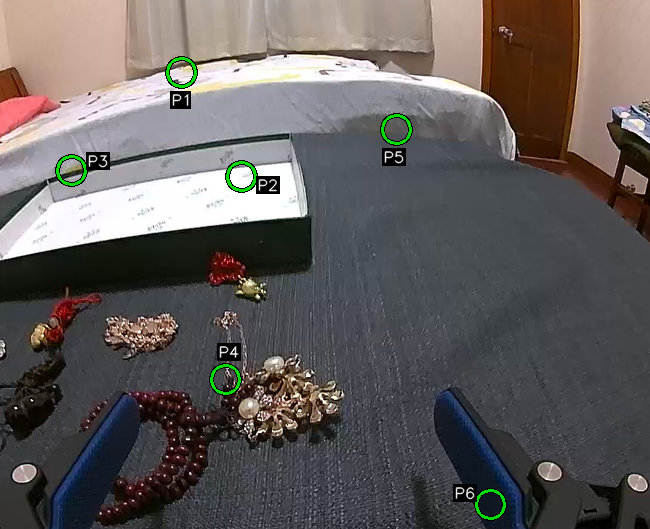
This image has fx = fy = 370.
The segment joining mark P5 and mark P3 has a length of 24 in.
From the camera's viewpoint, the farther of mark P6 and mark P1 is mark P1.
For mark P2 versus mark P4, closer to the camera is mark P4.
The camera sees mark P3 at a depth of 23 in.
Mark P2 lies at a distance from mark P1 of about 54 in.
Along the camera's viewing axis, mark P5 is 24 in out.
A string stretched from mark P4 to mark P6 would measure 5 in.
